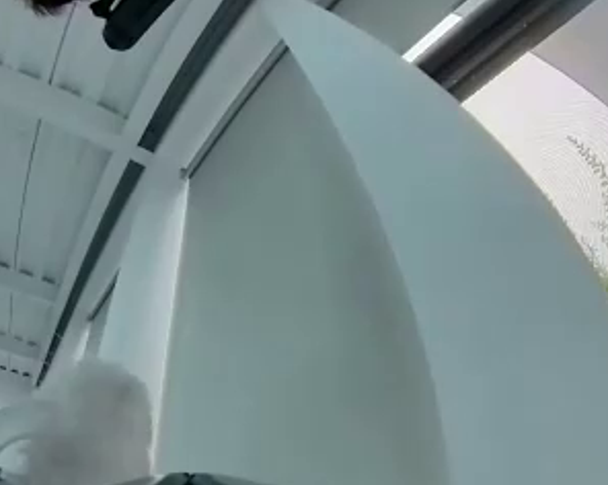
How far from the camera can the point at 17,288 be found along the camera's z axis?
185.8 centimetres

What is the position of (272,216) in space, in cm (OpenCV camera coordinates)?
(-7.0, -5.9, 72.7)

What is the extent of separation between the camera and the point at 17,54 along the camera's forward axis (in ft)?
3.42

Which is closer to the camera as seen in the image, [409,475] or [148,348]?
[409,475]

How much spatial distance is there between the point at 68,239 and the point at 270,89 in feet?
5.91

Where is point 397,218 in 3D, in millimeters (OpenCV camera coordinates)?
(65, -17, 229)

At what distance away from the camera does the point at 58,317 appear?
217.9 cm

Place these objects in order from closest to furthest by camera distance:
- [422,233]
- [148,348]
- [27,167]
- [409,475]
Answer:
[422,233]
[409,475]
[148,348]
[27,167]

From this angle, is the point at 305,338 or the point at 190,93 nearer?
the point at 305,338

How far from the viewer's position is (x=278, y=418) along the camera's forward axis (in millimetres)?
446

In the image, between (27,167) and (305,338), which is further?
(27,167)

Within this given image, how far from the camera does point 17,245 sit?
1.75m

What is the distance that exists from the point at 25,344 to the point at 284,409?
407.6 centimetres

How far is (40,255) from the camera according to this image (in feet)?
6.16

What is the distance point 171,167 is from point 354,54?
1237mm

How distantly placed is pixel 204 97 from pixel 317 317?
109.8 centimetres

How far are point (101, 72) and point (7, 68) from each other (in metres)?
0.51

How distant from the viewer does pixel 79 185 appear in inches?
63.37

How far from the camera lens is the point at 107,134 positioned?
51.35 inches

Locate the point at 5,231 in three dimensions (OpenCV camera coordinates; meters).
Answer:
(-2.154, -0.208, 1.638)

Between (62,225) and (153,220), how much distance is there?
3.973ft

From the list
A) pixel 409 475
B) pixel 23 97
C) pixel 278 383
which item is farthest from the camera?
pixel 23 97

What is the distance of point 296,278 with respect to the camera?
0.58m
